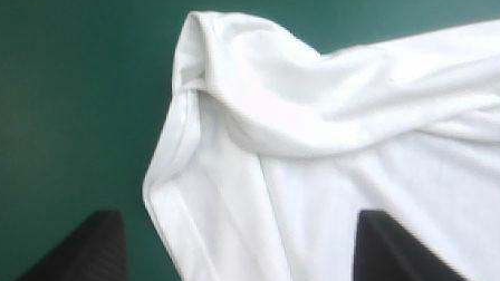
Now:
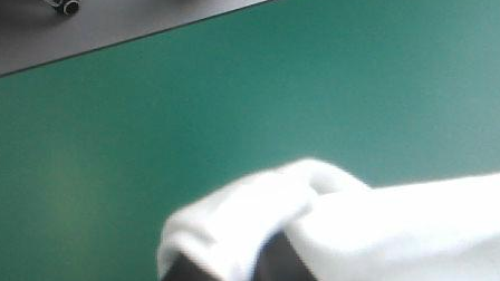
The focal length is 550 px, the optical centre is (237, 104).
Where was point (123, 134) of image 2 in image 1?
[91, 10]
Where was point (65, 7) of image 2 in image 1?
out of view
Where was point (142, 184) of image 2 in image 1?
[108, 47]
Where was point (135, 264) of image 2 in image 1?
[105, 103]
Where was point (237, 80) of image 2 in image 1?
out of view
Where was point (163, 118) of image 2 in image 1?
out of view
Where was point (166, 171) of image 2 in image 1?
[127, 37]
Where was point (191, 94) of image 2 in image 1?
out of view
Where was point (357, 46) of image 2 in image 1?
out of view
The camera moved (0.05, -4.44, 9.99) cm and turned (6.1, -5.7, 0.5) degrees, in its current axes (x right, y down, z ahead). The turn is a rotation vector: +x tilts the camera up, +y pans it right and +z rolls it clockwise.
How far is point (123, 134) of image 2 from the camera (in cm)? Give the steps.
Same point in image 1: (91, 10)
Lens distortion: small
Corrected for the turn = (91, 10) rotated by (-6.1, 5.7, -0.5) degrees = (149, 72)
Disparity in y = 72 - 134 = -62 px
Pixels from centre = 72 - 104 = -32 px
Depth = (focal length * move down - pixels from centre * move ahead) / disparity = (550 * (-4.44) - (-32) * 9.99) / (-62) = (-2442 - (-319.68)) / (-62) = -2122.32 / (-62) = 34.2 cm
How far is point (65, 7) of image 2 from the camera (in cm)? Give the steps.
Same point in image 1: out of view, so can't triangulate
Depth: about 141.1 cm
